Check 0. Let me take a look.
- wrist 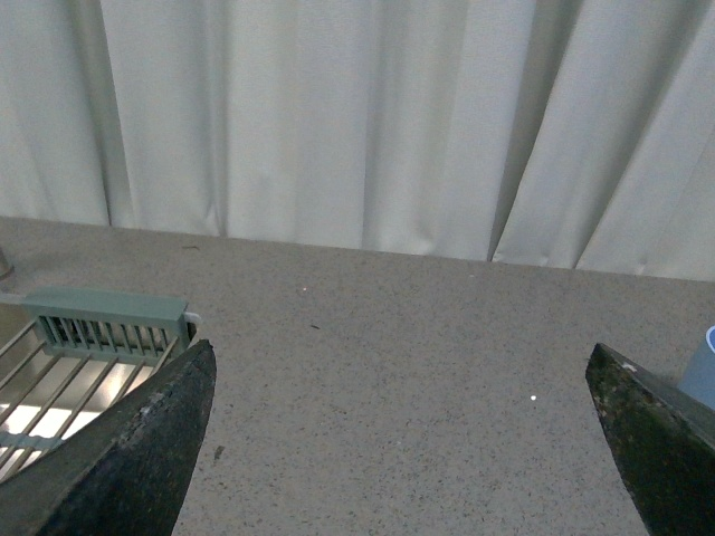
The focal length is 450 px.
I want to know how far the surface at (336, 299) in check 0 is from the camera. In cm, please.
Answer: 55.5cm or so.
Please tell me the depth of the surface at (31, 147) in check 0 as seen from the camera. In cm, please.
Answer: Close to 60.3cm.
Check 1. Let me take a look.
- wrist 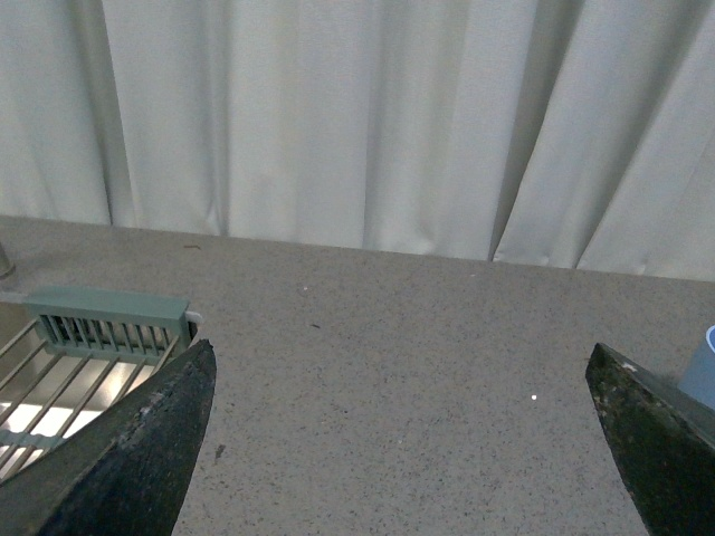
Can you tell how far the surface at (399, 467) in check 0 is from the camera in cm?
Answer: Maybe 36.8cm.
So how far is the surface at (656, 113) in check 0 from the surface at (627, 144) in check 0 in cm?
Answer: My estimate is 5.1cm.
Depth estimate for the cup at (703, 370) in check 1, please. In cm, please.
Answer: I'd estimate 38.0cm.
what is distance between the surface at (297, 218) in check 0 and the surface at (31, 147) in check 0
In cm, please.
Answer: 37.2cm
